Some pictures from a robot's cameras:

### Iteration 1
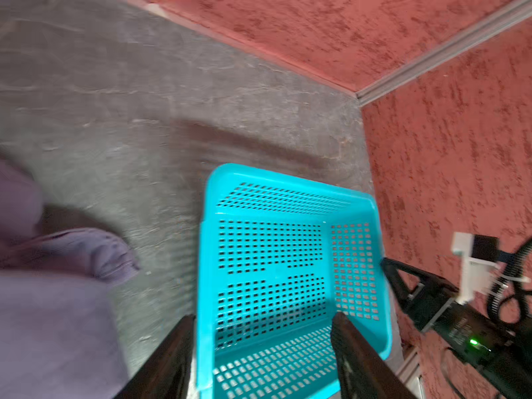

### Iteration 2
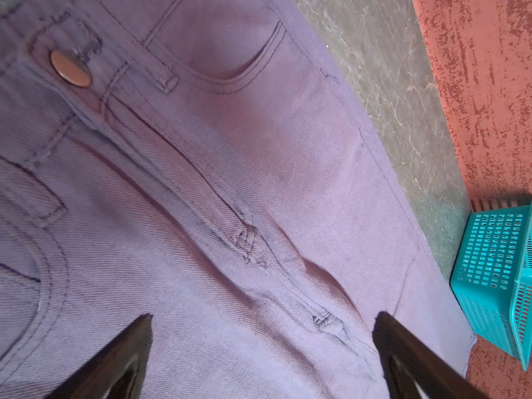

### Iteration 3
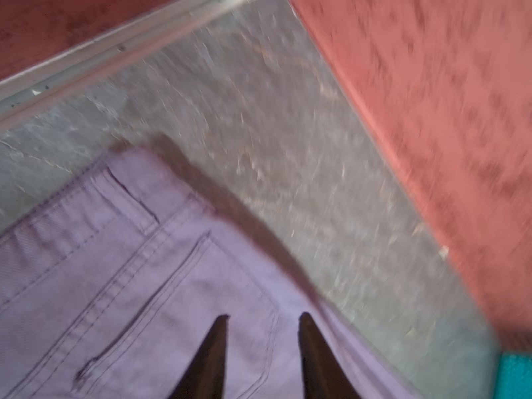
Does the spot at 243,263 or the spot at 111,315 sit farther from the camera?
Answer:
spot at 243,263
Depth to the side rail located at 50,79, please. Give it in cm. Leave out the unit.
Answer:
21.7
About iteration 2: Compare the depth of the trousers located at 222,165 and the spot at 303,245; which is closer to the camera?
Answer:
trousers located at 222,165
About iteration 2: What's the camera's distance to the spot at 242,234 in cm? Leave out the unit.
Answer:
19.1
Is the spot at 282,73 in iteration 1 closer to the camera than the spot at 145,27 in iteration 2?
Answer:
No.
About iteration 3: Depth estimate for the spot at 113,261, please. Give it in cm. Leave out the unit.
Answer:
18.4
